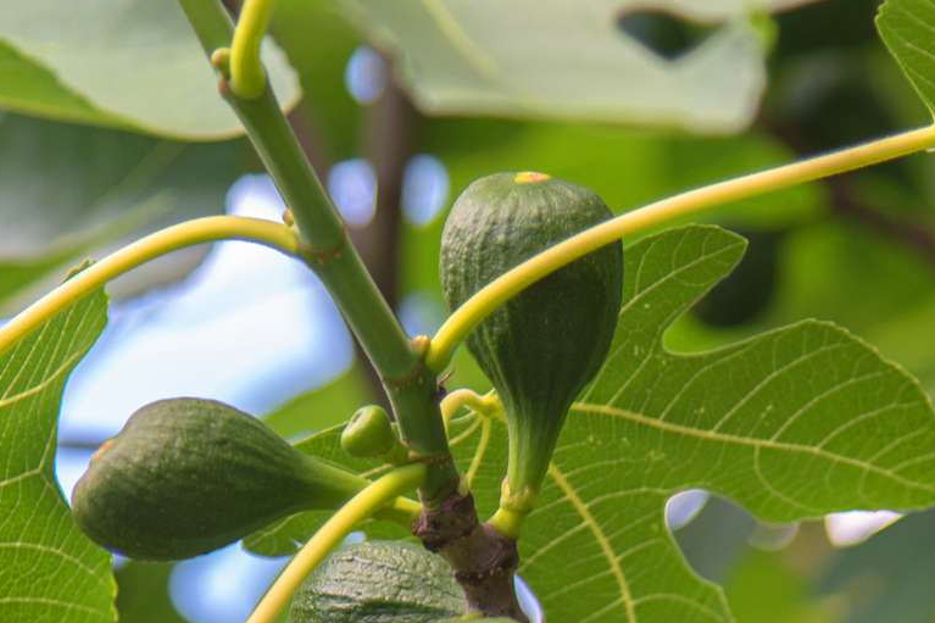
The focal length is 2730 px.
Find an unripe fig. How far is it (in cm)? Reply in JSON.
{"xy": [540, 316], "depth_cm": 54.0}
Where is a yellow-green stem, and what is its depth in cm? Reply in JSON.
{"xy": [661, 217], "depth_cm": 54.5}
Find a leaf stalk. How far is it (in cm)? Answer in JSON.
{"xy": [255, 24], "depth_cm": 51.3}
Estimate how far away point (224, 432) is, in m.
0.54
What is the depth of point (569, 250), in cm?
53.0
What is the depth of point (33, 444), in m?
0.61
